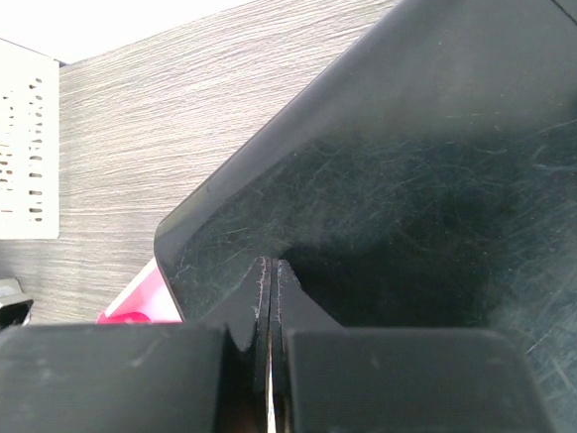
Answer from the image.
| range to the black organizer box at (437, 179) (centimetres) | 13.1 |
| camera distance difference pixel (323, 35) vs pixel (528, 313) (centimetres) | 22.7 |
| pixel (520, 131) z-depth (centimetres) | 12.0 |
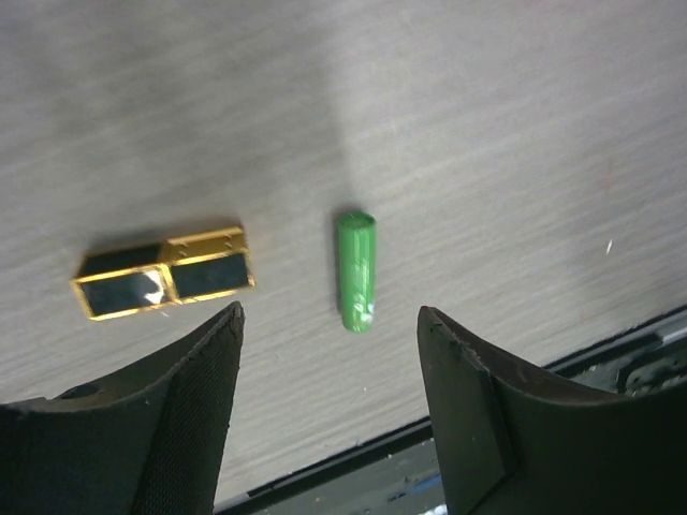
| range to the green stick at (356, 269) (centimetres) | 21.6 |
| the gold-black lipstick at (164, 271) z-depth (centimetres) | 18.3 |
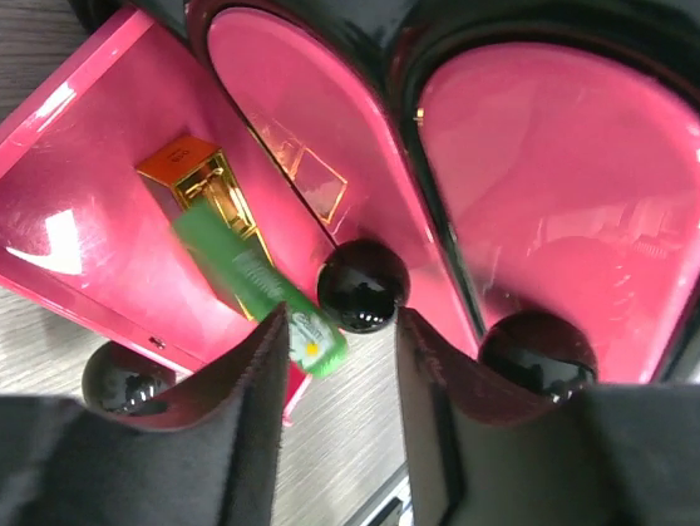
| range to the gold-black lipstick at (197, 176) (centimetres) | 16.6 |
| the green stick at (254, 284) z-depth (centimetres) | 17.4 |
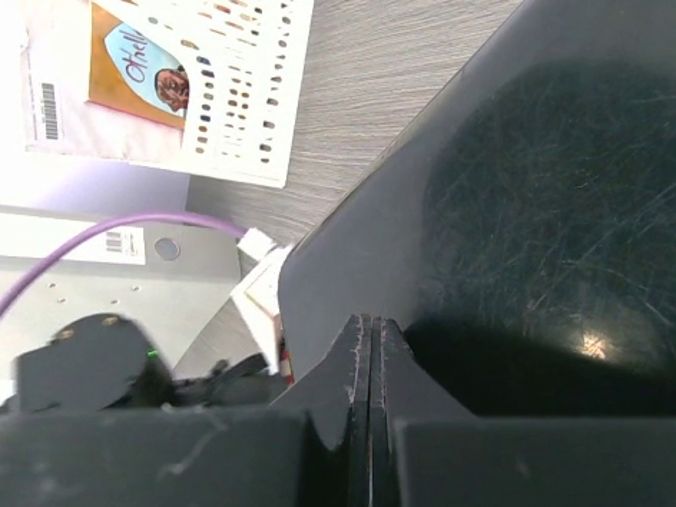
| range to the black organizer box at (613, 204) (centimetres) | 10.7 |
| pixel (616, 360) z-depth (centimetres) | 10.3 |
